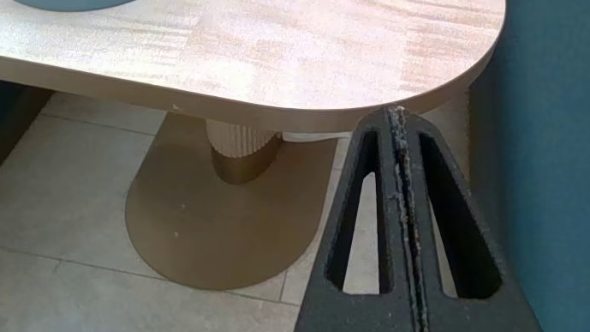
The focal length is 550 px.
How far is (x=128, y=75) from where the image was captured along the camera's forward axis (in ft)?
1.028

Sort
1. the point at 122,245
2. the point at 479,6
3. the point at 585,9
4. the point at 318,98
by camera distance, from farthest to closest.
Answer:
the point at 122,245 → the point at 585,9 → the point at 479,6 → the point at 318,98

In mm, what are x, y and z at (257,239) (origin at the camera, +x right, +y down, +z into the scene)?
(-72, 143, 1077)

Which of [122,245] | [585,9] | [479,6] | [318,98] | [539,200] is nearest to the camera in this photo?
[318,98]

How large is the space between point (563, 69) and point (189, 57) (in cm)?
68.3

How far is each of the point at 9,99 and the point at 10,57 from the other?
0.883 m

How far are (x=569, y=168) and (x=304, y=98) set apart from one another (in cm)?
52.5

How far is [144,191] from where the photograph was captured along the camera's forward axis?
1139mm

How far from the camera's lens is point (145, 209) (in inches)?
43.72

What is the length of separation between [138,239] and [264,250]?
23.8 centimetres

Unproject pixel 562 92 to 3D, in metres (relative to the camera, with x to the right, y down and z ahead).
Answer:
(0.396, -0.109, 0.779)

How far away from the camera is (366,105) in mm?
306

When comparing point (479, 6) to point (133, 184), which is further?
point (133, 184)

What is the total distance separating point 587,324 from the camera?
568 millimetres

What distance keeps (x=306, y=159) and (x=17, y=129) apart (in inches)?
23.40

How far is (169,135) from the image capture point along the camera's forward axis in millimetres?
1230

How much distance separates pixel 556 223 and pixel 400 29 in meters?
0.416

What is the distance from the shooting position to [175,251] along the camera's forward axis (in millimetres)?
1057

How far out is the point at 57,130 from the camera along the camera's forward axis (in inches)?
48.10

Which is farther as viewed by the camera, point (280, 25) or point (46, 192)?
point (46, 192)

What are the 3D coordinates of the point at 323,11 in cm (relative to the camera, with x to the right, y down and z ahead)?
(1.9, -10.1, 35.8)

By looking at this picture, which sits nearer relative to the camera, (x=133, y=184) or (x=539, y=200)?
(x=539, y=200)

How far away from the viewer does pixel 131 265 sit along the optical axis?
103.7cm
